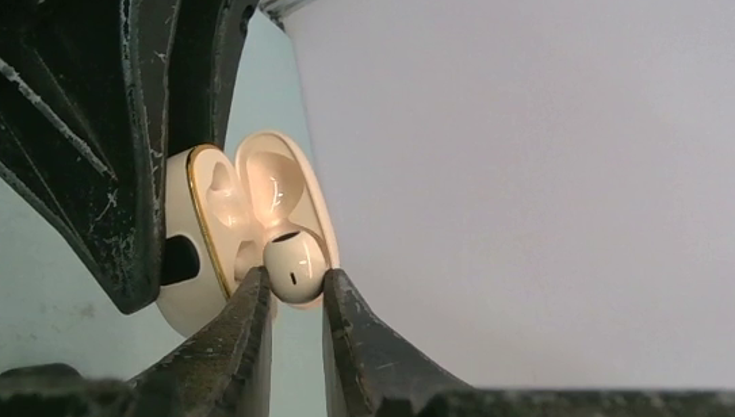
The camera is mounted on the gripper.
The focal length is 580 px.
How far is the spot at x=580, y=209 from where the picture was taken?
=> 71.4 centimeters
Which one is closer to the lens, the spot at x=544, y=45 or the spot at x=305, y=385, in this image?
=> The spot at x=305, y=385
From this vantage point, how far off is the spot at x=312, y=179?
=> 16.3 centimeters
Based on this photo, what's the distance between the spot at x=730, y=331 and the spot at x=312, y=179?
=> 61.3 centimeters
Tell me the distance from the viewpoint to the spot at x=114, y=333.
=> 42.9 centimeters
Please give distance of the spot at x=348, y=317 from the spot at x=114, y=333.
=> 38.3 centimeters
